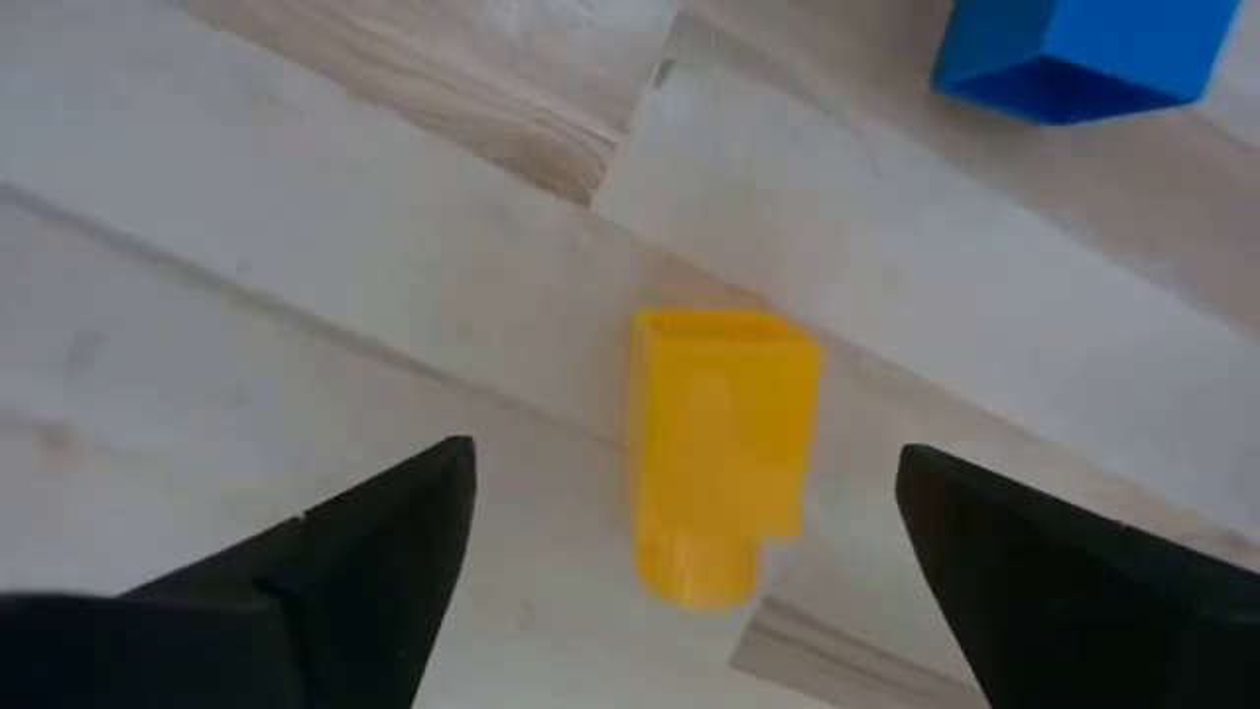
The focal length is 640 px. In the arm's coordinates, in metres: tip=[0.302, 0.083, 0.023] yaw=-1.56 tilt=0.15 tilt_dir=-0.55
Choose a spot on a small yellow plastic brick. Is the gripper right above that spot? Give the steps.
Small yellow plastic brick: at (723, 363)
Where the gripper would land: (686, 452)
Offset right in the picture ≈ 0.006 m
Offset up in the picture ≈ 0.016 m
Picture right, in the arm's axes = (cos(yaw), sin(yaw)) = (cos(-1.56), sin(-1.56)) = (0.011, -1.000)
Picture up, in the arm's axes = (-sin(yaw), cos(yaw)) = (1.000, 0.011)
Move = offset right · picture right + offset up · picture up = 0.006 · (0.011, -1.000) + 0.016 · (1.000, 0.011) = (0.016, -0.006) m
New position = tip + move = (0.302, 0.083) + (0.016, -0.006) = (0.318, 0.077) m
Length of the move = √(0.016² + (-0.006)²) = 0.017 m
Lined up (within 0.02 m)? 0.017 < 0.02, so yes
